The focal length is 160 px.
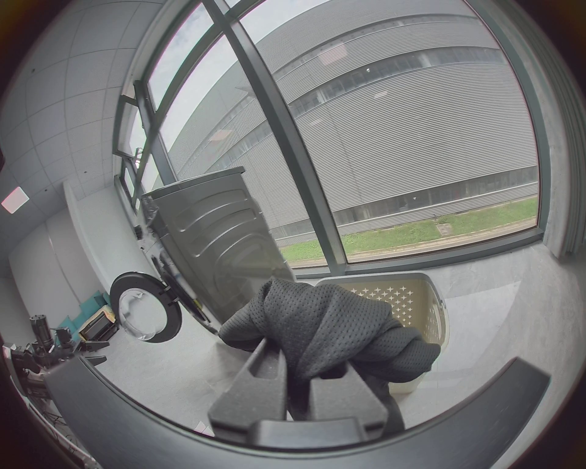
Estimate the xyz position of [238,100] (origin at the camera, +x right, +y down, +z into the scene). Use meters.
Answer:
(-0.351, -0.860, 0.804)

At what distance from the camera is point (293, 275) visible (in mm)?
757

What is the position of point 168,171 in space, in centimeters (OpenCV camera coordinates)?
(-139.5, -70.7, 142.6)

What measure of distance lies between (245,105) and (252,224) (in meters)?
0.81

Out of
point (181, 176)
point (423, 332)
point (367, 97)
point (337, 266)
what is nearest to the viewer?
point (423, 332)

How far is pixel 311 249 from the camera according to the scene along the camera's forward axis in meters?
1.15

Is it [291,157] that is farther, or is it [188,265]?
[291,157]

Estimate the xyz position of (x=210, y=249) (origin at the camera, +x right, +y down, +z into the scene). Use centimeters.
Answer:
(-25.2, 4.6, 44.9)

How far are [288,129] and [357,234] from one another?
0.72 m

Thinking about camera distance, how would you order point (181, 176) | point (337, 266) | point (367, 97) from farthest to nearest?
point (181, 176), point (337, 266), point (367, 97)

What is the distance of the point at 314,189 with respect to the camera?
0.83m

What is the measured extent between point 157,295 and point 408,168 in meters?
1.45

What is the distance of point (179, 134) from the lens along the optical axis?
118.0cm

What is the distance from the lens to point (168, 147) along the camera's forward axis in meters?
1.34

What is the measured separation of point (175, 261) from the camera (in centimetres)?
36.1

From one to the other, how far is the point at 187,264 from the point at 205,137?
117.6cm

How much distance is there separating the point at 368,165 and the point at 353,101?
33.7 cm

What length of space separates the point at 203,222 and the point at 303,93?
0.83m

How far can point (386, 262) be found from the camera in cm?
87.0

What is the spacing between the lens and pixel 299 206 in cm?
101.3

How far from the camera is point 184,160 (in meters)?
1.30

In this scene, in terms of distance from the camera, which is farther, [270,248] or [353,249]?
[353,249]

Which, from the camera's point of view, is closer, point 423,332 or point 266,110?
point 423,332
